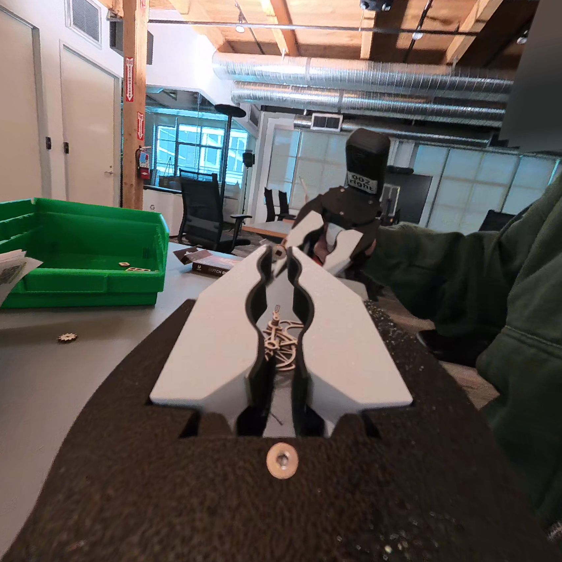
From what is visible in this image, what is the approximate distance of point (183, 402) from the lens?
64 millimetres

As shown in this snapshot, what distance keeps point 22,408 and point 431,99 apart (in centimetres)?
594.8

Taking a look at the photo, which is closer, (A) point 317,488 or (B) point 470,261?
(A) point 317,488

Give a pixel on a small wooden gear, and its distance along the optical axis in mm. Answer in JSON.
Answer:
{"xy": [67, 337], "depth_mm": 263}

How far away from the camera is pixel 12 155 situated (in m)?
3.211

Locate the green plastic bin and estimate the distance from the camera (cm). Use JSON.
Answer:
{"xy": [65, 260], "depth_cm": 47.9}

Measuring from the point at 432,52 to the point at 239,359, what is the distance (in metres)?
5.871

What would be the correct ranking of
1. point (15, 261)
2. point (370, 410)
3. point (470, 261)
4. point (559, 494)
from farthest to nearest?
point (470, 261) > point (15, 261) > point (559, 494) > point (370, 410)

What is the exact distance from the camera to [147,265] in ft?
1.738

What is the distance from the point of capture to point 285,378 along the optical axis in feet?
0.856

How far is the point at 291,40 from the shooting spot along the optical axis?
4.154 meters

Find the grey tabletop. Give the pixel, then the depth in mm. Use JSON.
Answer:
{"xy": [30, 405], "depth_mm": 186}

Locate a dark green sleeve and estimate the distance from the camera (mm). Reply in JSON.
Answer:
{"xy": [460, 274], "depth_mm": 363}

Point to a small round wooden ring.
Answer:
(278, 251)

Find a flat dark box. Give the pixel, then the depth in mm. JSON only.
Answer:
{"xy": [208, 264], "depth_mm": 554}

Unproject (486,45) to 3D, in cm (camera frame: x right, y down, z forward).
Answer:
(290.6, -332.1, 372.1)

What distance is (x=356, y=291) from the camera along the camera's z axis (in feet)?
1.963

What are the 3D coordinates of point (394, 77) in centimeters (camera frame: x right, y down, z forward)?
(168.6, -301.0, 390.8)

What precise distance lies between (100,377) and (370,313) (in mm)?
234

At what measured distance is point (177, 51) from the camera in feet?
13.703

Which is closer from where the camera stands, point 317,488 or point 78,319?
point 317,488

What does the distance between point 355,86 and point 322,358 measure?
5.278 m

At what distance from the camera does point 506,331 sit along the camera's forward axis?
8.89 inches
